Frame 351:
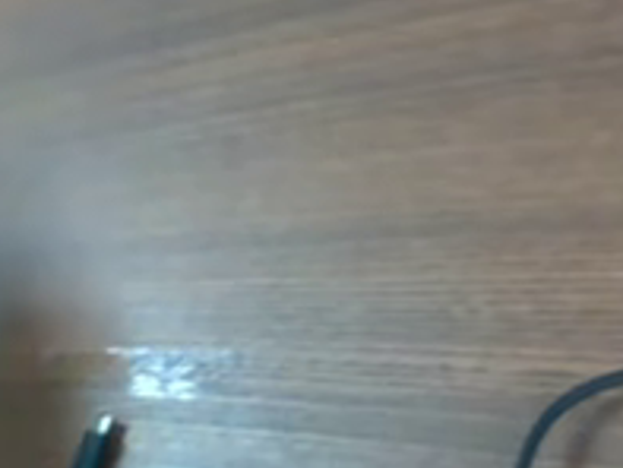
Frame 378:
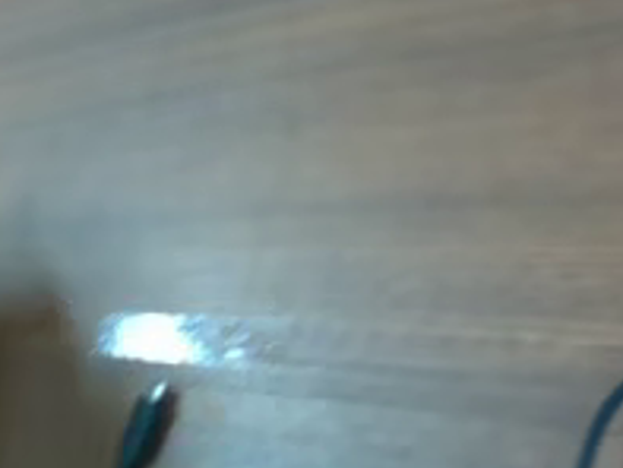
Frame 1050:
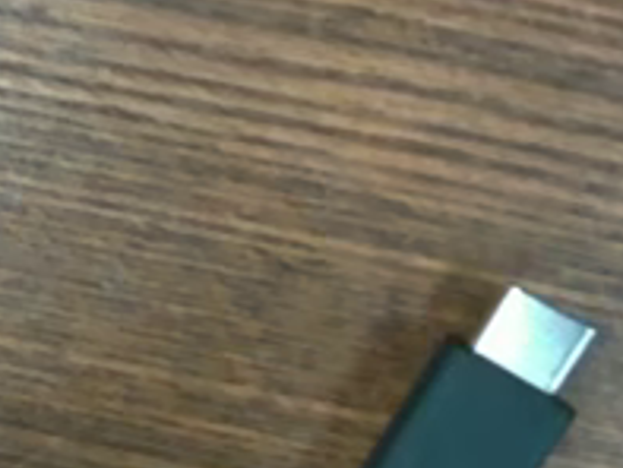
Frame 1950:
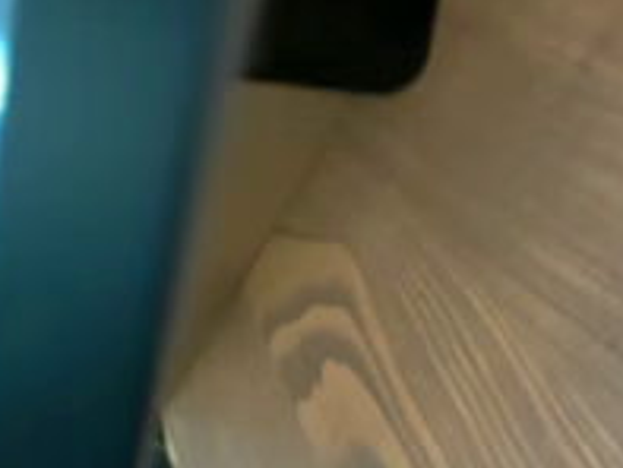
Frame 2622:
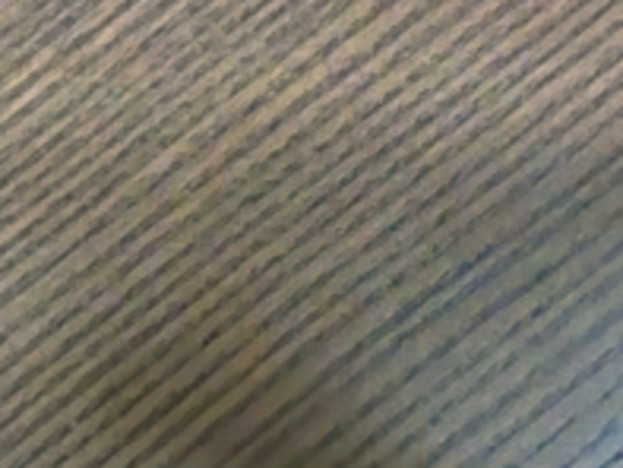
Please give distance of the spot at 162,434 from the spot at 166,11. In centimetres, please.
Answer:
Approx. 4.5 cm
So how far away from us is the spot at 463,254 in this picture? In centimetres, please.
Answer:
Approx. 11.1 cm
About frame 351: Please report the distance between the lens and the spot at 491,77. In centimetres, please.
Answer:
Approx. 36.1 cm
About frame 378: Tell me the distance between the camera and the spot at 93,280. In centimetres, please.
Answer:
Approx. 40.6 cm
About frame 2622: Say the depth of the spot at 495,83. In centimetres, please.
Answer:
Approx. 11.2 cm
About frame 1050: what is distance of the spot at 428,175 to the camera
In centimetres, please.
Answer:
Approx. 9.3 cm
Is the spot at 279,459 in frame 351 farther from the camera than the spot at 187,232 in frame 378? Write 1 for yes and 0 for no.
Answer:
0
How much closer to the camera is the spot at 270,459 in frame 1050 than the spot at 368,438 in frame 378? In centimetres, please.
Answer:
22.6 cm
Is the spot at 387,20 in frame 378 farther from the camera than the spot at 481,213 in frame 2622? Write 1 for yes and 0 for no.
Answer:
1
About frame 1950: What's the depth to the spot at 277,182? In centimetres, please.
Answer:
Approx. 87.3 cm
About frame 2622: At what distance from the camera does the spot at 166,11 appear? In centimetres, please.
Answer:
Approx. 10.9 cm
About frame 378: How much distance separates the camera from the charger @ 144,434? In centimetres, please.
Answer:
Approx. 35.4 cm
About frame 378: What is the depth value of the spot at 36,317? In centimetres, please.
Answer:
Approx. 41.1 cm
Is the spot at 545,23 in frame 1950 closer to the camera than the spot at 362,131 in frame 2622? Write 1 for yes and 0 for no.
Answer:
0
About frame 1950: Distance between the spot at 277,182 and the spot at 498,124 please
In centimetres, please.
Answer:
Approx. 26.5 cm
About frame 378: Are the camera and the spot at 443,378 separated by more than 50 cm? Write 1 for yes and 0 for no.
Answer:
0
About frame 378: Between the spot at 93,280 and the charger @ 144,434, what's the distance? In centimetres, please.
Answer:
Approx. 7.9 cm
